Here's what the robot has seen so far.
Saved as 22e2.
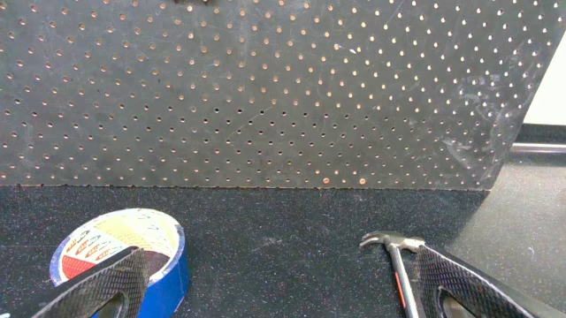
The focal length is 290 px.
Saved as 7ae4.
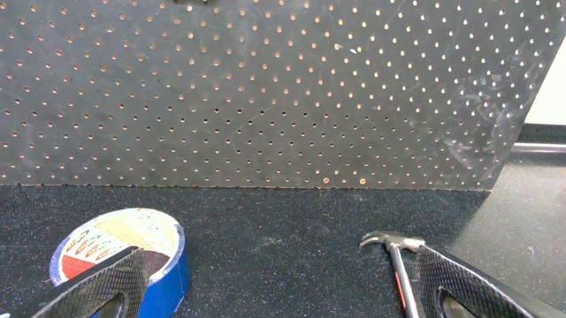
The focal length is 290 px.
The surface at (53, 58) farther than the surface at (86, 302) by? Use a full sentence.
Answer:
The front-to-back separation from the surface at (86, 302) back to the surface at (53, 58) is 220 millimetres.
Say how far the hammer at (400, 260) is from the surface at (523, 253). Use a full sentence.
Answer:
The real-world distance between the hammer at (400, 260) and the surface at (523, 253) is approximately 154 millimetres.
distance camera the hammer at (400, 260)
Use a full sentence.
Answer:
The camera depth at the hammer at (400, 260) is 283 millimetres.
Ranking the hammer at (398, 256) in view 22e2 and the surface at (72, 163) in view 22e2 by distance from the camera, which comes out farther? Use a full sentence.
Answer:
As for the hammer at (398, 256) in view 22e2 and the surface at (72, 163) in view 22e2, the farther away is the surface at (72, 163) in view 22e2.
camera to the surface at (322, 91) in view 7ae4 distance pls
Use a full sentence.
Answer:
The z-distance from the camera to the surface at (322, 91) in view 7ae4 is 328 millimetres.
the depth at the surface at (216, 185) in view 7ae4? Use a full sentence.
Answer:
The distance from the camera to the surface at (216, 185) in view 7ae4 is 368 millimetres.
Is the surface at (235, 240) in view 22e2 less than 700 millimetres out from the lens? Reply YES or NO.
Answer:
YES
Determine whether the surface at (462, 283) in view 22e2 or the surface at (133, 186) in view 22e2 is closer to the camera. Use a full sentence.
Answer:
Between the surface at (462, 283) in view 22e2 and the surface at (133, 186) in view 22e2, the lens is nearest to the surface at (462, 283) in view 22e2.
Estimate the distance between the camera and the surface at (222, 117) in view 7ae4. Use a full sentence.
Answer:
The distance from the camera to the surface at (222, 117) in view 7ae4 comes out to 331 millimetres.
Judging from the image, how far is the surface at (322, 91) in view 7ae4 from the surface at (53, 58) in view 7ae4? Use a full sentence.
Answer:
A string stretched from the surface at (322, 91) in view 7ae4 to the surface at (53, 58) in view 7ae4 would measure 278 millimetres.
